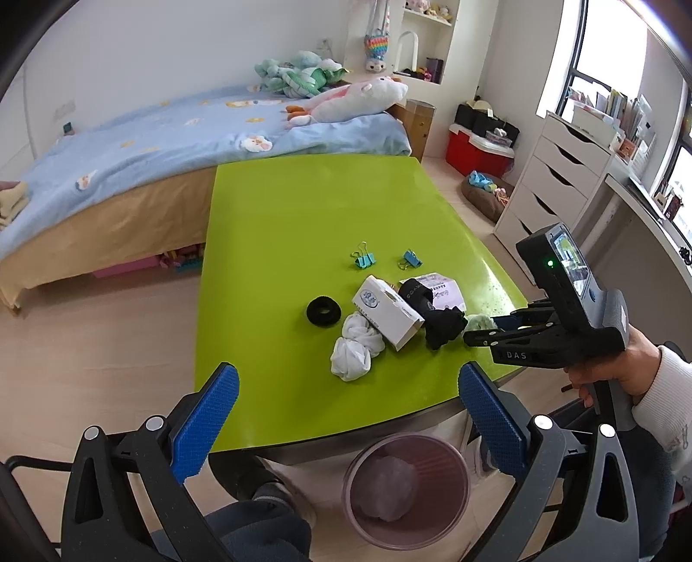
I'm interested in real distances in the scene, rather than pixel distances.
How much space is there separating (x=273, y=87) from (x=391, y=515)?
167.5cm

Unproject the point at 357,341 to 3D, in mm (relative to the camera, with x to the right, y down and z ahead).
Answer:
(7, 45, 244)

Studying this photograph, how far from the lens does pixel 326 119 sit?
2.047 ft

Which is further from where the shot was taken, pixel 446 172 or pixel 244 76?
pixel 446 172

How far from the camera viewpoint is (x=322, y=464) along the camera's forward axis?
0.501 m

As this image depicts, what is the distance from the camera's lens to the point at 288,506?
34.1 cm

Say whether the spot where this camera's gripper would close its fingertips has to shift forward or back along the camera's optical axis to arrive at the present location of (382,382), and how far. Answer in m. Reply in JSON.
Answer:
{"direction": "forward", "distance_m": 0.124}

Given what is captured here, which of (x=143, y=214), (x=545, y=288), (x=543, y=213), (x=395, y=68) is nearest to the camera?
(x=545, y=288)

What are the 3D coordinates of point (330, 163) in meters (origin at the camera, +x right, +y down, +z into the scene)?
(-0.044, -0.296, 0.555)

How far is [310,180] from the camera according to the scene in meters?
0.490

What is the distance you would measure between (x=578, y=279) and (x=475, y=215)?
4.182ft

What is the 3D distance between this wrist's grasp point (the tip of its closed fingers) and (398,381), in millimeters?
147

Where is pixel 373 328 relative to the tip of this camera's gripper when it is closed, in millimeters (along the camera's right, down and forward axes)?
(23, -1, 126)

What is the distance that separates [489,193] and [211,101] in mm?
1584

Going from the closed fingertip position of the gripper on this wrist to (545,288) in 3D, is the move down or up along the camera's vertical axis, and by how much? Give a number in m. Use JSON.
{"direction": "up", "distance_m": 0.038}

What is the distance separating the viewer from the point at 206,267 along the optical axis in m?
0.346

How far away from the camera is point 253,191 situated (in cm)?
44.9

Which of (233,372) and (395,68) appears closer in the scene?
(233,372)

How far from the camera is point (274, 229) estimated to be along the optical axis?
15.04 inches

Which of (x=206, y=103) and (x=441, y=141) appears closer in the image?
(x=206, y=103)

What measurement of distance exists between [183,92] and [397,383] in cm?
184.3

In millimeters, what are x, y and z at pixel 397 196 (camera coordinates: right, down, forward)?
(94, -189, 492)

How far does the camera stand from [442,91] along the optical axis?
1.329 metres

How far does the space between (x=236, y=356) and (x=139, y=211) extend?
591 mm

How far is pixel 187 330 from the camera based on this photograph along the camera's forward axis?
669 millimetres

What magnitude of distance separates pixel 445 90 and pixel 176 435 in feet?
6.593

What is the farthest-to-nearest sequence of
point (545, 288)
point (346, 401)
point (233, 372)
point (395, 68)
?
1. point (395, 68)
2. point (346, 401)
3. point (545, 288)
4. point (233, 372)
